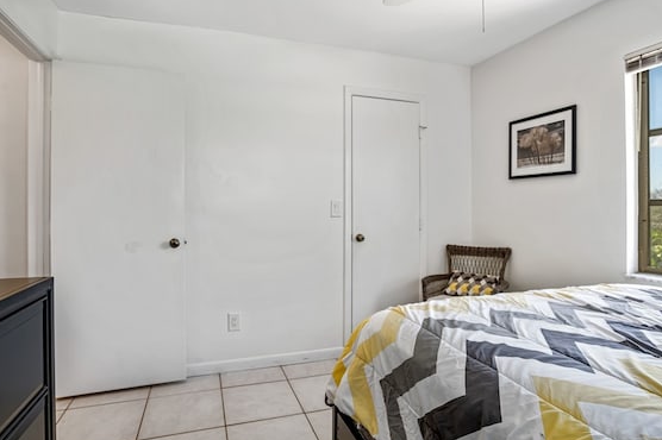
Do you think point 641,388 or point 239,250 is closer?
point 641,388

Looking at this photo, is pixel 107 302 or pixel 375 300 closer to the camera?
pixel 107 302

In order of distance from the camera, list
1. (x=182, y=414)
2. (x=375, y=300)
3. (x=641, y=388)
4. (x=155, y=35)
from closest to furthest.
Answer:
1. (x=641, y=388)
2. (x=182, y=414)
3. (x=155, y=35)
4. (x=375, y=300)

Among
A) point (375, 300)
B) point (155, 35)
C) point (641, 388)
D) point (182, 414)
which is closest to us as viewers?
point (641, 388)

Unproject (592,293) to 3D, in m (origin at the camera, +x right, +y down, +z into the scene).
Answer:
(1.12, 0.31, 1.60)

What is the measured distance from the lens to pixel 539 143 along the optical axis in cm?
261

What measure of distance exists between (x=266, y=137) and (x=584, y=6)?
217cm

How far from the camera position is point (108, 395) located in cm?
218

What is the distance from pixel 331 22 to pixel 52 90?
1737 mm

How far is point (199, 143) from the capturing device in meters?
2.45

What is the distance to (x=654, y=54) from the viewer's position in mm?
1945

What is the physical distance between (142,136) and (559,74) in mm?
2745

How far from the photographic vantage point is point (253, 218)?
8.48ft

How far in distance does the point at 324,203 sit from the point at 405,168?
30.1 inches

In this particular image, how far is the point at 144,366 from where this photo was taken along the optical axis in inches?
88.9

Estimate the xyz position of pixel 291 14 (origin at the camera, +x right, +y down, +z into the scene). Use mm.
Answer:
(-256, -1314, 2305)

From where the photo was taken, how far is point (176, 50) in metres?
2.42

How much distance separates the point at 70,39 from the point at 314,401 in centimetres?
265

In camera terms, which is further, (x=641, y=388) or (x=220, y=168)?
(x=220, y=168)

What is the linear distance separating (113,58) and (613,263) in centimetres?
329

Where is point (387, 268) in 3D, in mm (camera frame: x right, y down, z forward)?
(451, 385, 2953)

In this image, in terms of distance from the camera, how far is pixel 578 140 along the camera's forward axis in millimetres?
2365

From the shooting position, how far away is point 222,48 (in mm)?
2507
